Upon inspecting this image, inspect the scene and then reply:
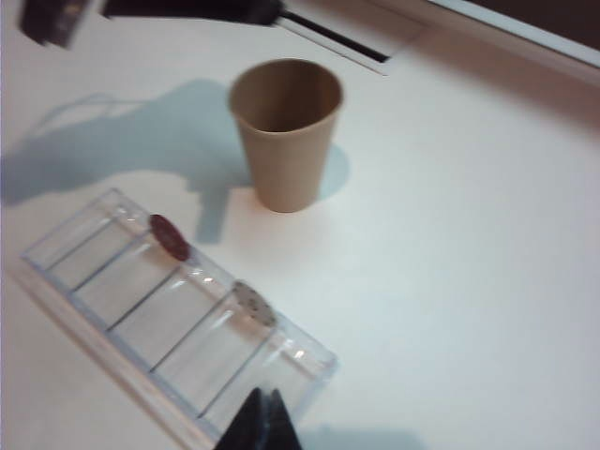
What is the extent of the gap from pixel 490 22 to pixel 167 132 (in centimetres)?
37.9

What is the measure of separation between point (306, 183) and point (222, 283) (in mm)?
93

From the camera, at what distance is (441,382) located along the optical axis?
26.1cm

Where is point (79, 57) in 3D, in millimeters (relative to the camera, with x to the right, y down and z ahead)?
(-238, -175, 451)

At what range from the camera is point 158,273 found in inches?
11.93

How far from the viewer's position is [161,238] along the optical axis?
30.1cm

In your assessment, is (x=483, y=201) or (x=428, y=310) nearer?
(x=428, y=310)

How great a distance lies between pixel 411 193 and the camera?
34.6 cm

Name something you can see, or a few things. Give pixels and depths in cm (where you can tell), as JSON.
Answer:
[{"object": "cup", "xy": [286, 131]}, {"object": "tray", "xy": [103, 343], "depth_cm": 27.4}]

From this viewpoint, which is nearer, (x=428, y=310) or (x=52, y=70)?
(x=428, y=310)

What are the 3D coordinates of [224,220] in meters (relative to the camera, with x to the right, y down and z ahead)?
(-0.063, -0.002, 0.330)

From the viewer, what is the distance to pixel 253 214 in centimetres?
33.4

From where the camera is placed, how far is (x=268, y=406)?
252 millimetres

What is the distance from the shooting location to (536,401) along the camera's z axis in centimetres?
25.5

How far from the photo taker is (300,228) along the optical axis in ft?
1.071

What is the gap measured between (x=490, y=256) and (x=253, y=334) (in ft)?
0.587

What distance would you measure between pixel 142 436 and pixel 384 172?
0.256m

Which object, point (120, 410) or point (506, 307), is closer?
point (120, 410)
